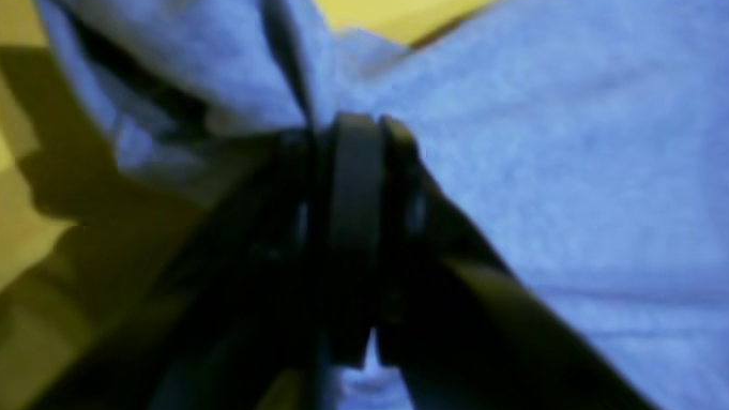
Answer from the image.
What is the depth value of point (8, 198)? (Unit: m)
Approx. 0.149 m.
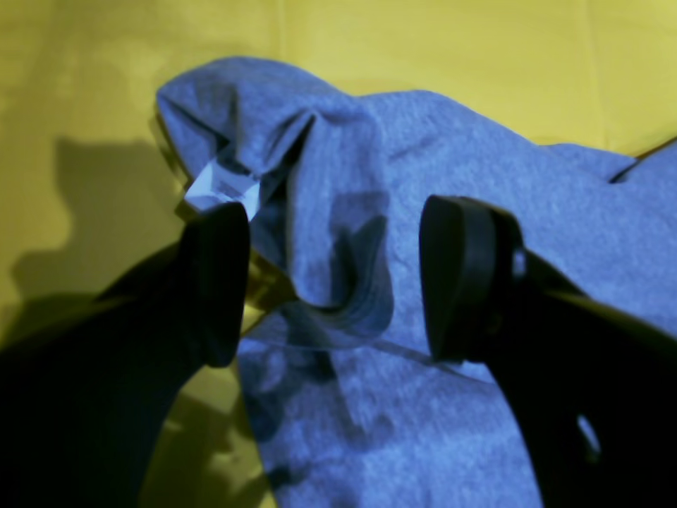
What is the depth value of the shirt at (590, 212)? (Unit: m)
Approx. 0.215 m.
